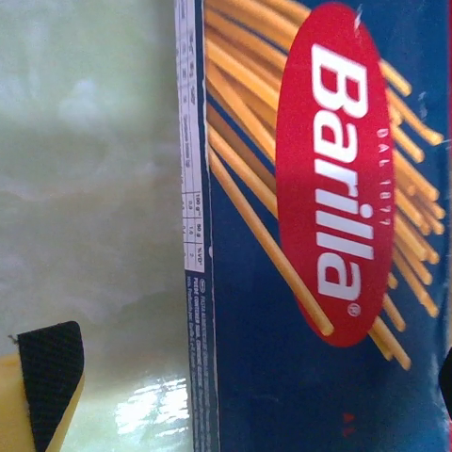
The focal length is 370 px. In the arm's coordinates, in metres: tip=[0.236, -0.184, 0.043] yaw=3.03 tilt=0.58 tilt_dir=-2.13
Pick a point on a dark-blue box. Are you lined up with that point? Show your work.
Dark-blue box: at (336, 188)
Going straight down, the gripper lands at: (265, 341)
Offset right in the picture: about 0.015 m
Offset up in the picture: about 0.039 m
Picture right, in the arm's axes = (cos(yaw), sin(yaw)) = (cos(3.03), sin(3.03)) = (-0.994, 0.111)
Picture up, in the arm's axes = (-sin(yaw), cos(yaw)) = (-0.111, -0.994)
Move = offset right * picture right + offset up * picture up = 0.015 * (-0.994, 0.111) + 0.039 * (-0.111, -0.994) = (-0.019, -0.037) m
Goal = tip + move = (0.236, -0.184) + (-0.019, -0.037) = (0.217, -0.221) m
Distance to move = sqrt((-0.019)^2 + (-0.037)^2) = 0.042 m
Lined up (within 0.02 m)? 0.042 >= 0.02, so no
